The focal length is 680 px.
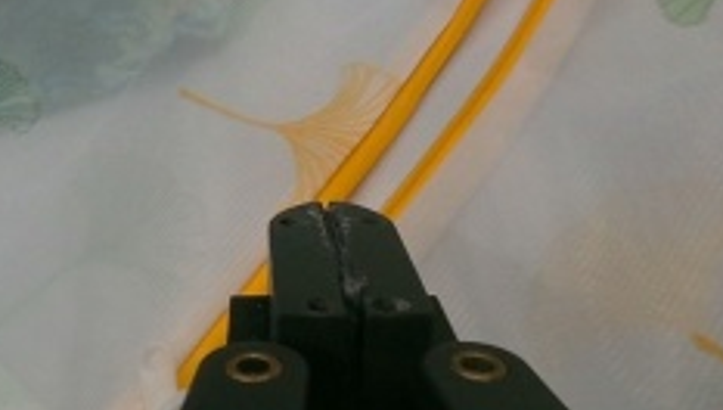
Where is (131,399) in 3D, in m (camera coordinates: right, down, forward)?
(-0.051, 0.043, 0.144)

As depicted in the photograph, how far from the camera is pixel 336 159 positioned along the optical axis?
171 millimetres

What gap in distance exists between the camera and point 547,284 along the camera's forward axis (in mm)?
143

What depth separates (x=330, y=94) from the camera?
0.183m

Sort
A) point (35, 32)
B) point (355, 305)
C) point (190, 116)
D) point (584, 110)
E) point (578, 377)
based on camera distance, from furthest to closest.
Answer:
point (35, 32), point (190, 116), point (584, 110), point (578, 377), point (355, 305)

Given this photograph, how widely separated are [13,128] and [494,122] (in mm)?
142

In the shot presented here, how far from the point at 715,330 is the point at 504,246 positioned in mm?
42

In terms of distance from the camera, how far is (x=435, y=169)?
16.5cm

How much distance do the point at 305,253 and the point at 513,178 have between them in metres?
0.086

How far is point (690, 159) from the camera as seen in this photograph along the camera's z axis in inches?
6.03

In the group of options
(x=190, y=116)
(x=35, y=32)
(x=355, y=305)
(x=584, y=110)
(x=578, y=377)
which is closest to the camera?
(x=355, y=305)

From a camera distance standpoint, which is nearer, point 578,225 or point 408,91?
point 578,225

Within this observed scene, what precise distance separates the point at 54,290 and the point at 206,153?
0.175ft

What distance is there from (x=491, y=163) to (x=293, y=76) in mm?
62

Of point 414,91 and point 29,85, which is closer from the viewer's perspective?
point 414,91

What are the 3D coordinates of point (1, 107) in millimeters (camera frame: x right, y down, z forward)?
(-114, -31, 204)

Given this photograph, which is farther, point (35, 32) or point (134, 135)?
point (35, 32)

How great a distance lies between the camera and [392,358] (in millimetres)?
76

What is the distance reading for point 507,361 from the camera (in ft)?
0.241

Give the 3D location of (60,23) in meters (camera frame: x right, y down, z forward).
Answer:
(-0.101, -0.061, 0.219)

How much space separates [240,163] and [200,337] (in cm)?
4.9

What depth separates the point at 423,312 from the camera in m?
0.075

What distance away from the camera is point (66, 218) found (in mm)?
178
